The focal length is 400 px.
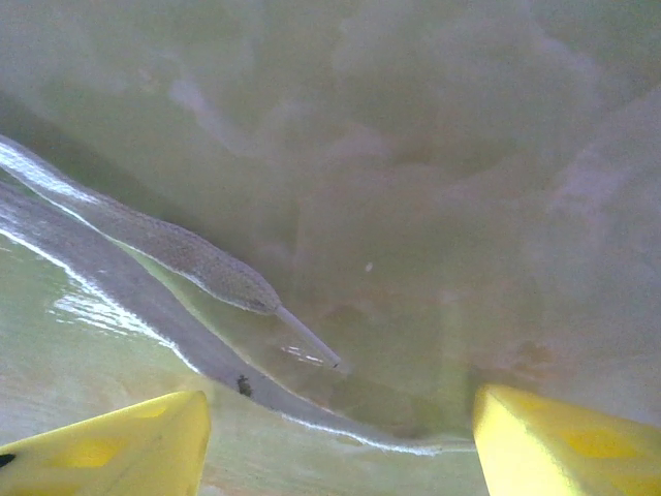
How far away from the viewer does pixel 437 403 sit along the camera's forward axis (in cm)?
9.6

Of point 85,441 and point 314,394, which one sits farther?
point 314,394

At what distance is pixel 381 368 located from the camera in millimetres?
94

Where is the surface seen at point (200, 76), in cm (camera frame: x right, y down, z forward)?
(-2.6, -3.4, 7.8)

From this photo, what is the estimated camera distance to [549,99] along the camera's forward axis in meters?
0.076

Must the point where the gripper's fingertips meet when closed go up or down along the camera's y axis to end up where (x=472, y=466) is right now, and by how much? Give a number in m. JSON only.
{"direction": "down", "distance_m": 0.019}

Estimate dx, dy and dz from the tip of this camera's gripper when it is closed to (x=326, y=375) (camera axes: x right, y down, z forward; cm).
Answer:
(-0.3, -0.6, 0.3)

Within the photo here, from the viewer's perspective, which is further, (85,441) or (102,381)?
(102,381)

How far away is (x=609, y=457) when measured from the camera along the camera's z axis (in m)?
0.063

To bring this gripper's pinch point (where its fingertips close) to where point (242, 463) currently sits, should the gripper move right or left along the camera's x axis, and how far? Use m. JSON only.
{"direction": "left", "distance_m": 0.026}

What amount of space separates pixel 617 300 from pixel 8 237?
0.445 ft

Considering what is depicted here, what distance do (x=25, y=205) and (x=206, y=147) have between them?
0.141 feet

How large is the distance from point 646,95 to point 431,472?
0.096 meters

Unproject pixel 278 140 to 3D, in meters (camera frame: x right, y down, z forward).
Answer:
(-0.011, -0.022, 0.081)

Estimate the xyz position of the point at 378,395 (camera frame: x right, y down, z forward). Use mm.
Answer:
(11, 35, 96)

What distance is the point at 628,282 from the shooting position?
0.279 ft

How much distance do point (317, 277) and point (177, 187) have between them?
35 mm

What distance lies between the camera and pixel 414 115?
78 millimetres

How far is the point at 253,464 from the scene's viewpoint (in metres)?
0.105

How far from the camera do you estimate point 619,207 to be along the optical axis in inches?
3.18

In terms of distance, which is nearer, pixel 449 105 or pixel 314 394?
pixel 449 105

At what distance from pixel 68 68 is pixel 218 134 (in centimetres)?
3.2

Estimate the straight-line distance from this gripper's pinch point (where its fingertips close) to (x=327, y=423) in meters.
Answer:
0.010

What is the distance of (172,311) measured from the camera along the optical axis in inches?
3.67
